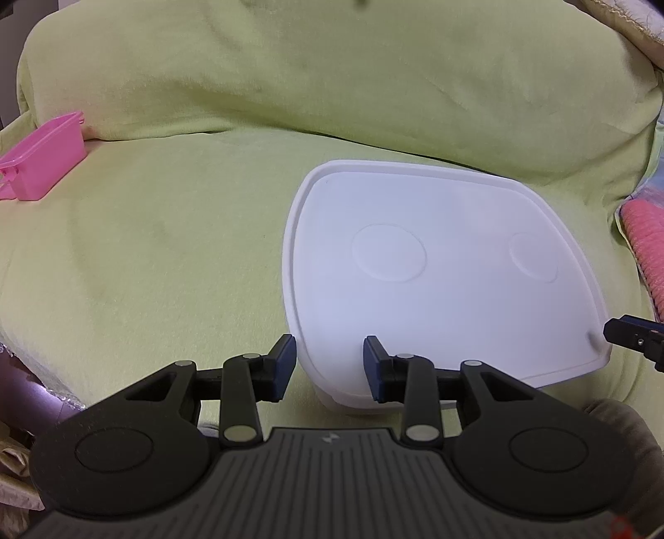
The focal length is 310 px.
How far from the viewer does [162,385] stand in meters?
0.084

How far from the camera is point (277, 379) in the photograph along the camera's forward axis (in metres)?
0.105

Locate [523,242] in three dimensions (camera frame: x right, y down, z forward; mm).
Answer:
(174, -29, 245)

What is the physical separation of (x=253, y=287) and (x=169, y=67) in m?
0.534

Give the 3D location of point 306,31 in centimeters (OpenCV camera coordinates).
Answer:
(-4.6, -43.3, 43.0)

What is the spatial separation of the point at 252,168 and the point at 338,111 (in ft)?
0.657

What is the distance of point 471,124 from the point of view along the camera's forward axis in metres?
0.492

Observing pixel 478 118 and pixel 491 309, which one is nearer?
pixel 491 309

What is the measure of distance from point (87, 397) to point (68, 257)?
233mm

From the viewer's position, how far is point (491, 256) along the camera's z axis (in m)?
0.230

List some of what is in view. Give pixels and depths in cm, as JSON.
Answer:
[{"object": "green blanket", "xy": [165, 231], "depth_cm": 40.3}]

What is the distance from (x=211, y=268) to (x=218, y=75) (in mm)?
422

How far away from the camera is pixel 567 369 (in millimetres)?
165

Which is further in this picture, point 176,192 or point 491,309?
point 176,192

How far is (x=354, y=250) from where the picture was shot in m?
0.219

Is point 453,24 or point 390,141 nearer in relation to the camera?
point 453,24

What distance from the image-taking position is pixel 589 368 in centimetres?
16.4

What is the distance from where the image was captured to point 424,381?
8.7 centimetres
